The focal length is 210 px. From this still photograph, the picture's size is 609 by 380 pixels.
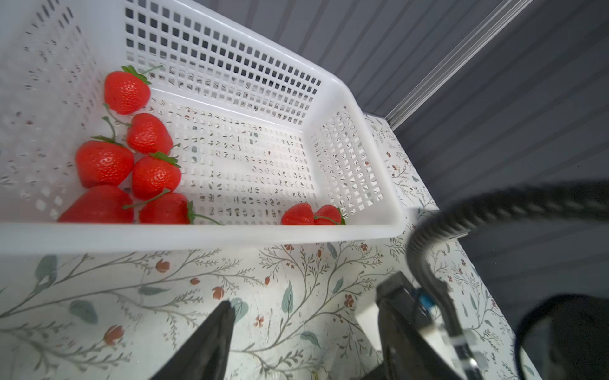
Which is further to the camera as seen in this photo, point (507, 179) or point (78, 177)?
point (507, 179)

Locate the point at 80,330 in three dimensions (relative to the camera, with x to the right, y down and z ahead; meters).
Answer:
(-0.161, 0.094, 0.153)

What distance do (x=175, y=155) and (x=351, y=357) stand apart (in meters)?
0.302

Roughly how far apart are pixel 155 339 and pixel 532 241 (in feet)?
2.309

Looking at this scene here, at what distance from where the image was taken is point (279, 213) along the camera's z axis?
0.950 feet

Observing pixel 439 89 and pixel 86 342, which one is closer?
pixel 86 342

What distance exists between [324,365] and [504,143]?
2.005 ft

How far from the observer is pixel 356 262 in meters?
0.321

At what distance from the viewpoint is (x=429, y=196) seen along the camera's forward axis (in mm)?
565

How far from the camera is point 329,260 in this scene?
29.9cm

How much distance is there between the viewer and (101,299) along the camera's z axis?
16.6 centimetres

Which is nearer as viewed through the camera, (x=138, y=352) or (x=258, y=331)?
(x=138, y=352)

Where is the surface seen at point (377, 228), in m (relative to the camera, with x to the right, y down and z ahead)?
(0.075, 0.037, 0.216)

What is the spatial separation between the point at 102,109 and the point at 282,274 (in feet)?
0.860

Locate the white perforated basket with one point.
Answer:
(198,235)

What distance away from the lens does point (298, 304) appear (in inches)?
9.65

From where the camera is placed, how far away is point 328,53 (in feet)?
1.511

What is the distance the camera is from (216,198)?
0.253 meters
